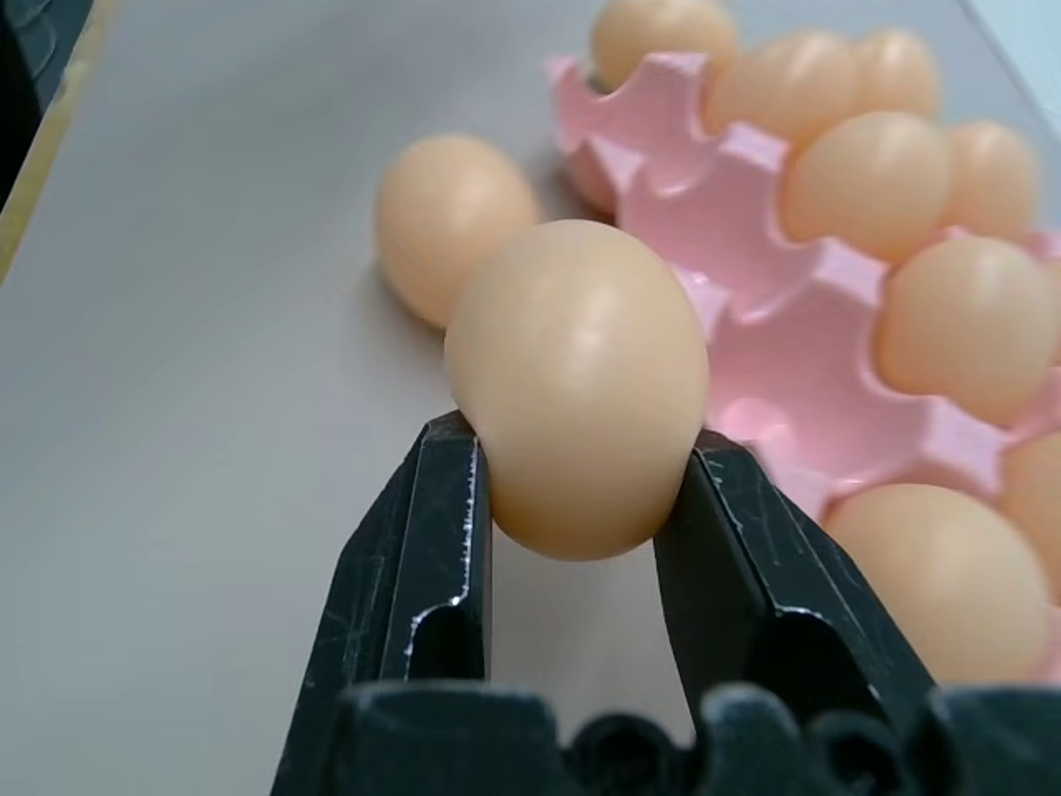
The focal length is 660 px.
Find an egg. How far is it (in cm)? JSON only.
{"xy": [576, 349], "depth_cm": 7.8}
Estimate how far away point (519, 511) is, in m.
0.080
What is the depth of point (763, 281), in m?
0.164
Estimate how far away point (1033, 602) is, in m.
0.107
